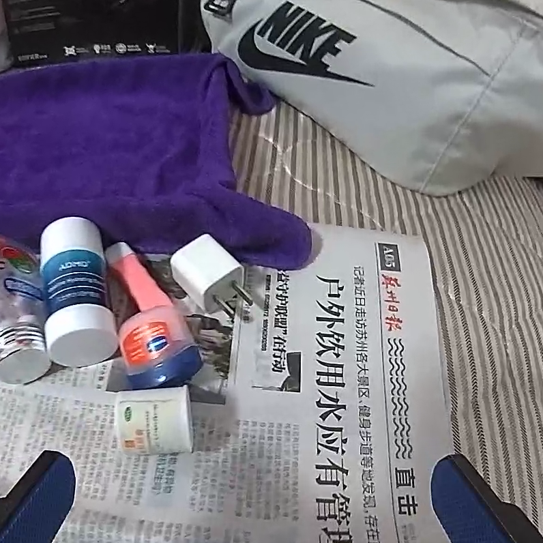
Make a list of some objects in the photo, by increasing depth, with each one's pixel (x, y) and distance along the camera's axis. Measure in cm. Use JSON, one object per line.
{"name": "small white jar", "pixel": [149, 421], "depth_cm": 16.4}
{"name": "pink glue bottle", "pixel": [158, 348], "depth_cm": 18.3}
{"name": "white power adapter", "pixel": [210, 276], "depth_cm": 20.6}

